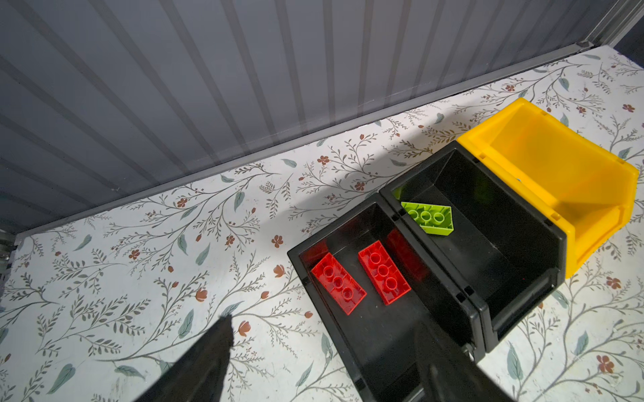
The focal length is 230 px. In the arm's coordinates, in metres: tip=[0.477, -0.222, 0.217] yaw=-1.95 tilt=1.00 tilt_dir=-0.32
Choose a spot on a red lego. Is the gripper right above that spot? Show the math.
Red lego: at (340, 285)
Spot straight below the gripper: (333, 334)
Offset right in the image ≈ 0.009 m
Offset up in the image ≈ 0.048 m
Image right, in the arm's axes = (cos(yaw), sin(yaw)) = (cos(-1.95), sin(-1.95)) = (-0.370, -0.929)
Image up, in the arm's axes = (-sin(yaw), cos(yaw)) = (0.929, -0.370)
Move = offset right × image right + offset up × image up = 0.009 × (-0.370, -0.929) + 0.048 × (0.929, -0.370) = (0.041, -0.026) m
Target = tip + move = (0.477, -0.222) + (0.041, -0.026) = (0.518, -0.248) m
Length of the move = √(0.041² + (-0.026)²) = 0.049 m
Lined up (within 0.02 m)? 0.049 ≥ 0.02, so no
